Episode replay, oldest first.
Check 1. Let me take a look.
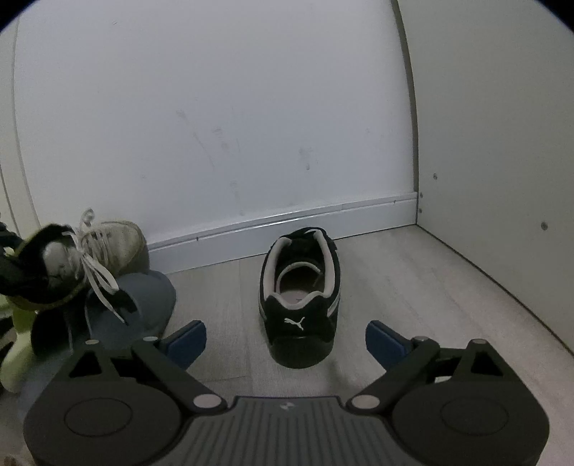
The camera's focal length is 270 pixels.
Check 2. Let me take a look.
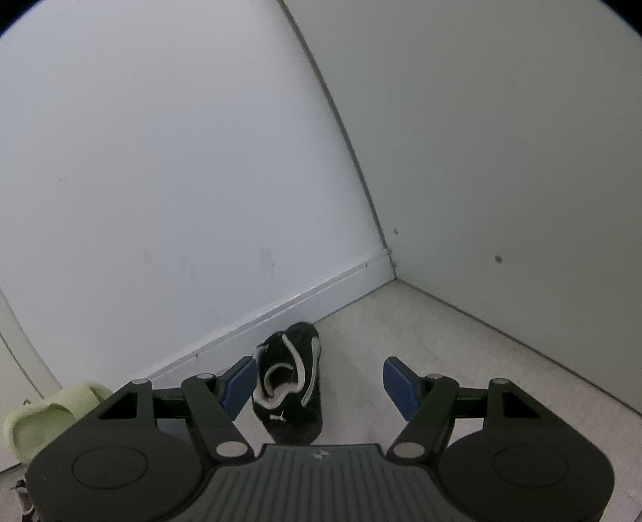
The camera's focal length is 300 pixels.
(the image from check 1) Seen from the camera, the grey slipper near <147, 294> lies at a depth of 11.7 inches.
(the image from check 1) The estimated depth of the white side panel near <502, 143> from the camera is 9.8 inches.
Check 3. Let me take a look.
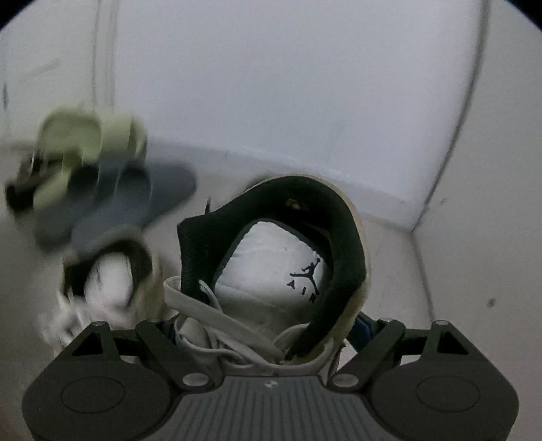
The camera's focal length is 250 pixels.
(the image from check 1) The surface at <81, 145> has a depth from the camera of 12.1 inches.
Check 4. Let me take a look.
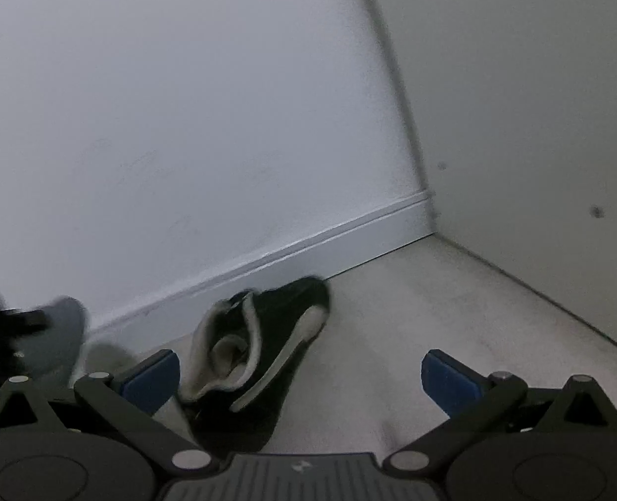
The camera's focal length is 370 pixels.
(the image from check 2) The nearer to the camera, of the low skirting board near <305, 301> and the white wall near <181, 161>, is the white wall.
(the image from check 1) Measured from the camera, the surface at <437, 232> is 17.7 inches away.
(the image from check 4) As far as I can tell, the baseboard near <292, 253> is 17.6 inches from the camera.
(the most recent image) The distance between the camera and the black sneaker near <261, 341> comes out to 11.0 inches.
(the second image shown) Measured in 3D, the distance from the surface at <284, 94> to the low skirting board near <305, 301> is 14.7 inches.
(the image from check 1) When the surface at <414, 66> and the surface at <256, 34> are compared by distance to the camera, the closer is the surface at <256, 34>.
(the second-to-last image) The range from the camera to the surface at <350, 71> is 12.4 inches.
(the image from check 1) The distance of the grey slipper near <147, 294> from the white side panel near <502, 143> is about 19.8 inches.
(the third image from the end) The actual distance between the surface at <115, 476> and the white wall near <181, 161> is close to 18.7 inches.
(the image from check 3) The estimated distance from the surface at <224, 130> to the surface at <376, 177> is 11.6 inches.
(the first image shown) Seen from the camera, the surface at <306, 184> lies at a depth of 16.9 inches.
